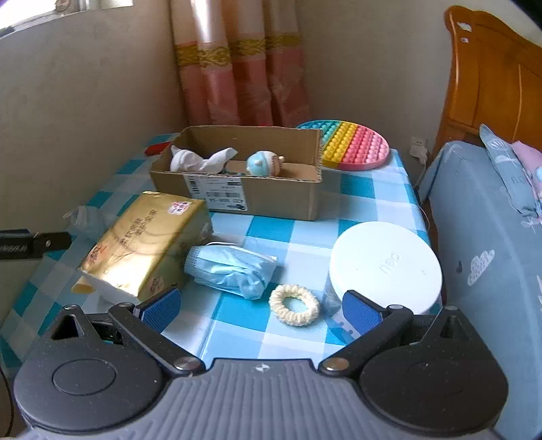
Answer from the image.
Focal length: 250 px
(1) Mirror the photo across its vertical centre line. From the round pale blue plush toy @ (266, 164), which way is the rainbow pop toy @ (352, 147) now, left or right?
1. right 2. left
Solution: 2
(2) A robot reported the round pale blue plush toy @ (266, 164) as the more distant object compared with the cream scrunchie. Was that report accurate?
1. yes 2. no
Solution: 1
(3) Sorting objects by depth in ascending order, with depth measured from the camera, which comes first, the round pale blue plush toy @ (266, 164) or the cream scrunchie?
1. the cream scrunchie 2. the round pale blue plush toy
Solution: 1
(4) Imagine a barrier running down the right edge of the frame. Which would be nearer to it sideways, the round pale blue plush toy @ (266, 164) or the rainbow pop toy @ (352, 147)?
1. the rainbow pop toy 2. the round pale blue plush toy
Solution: 1
